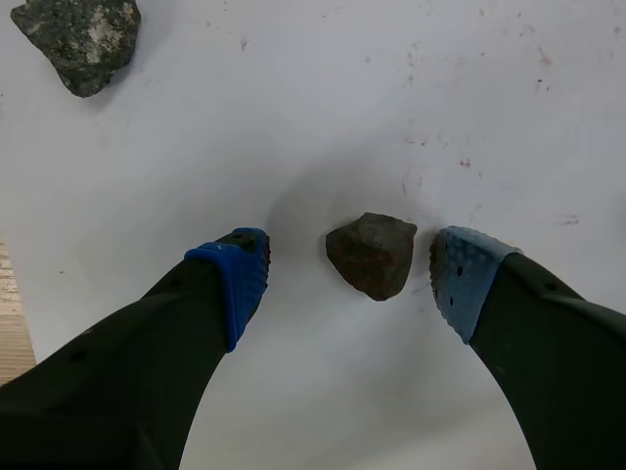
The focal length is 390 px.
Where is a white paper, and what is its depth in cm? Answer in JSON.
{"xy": [510, 108], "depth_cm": 10.1}
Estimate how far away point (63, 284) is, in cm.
13.0
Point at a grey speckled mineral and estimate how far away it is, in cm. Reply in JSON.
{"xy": [78, 38], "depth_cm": 8.5}
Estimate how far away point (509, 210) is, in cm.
11.2
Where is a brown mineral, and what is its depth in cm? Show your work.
Pixel: (374, 253)
Edges: (325, 245), (409, 264)
Size in the image = sqrt((409 - 325)**2 + (264 - 245)**2) = 86 px
Physical size ~ 2.4 cm
Depth = focal length * physical size / size in the image = 390 * 2.4 / 86 = 10.9 cm
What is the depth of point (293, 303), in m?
0.129
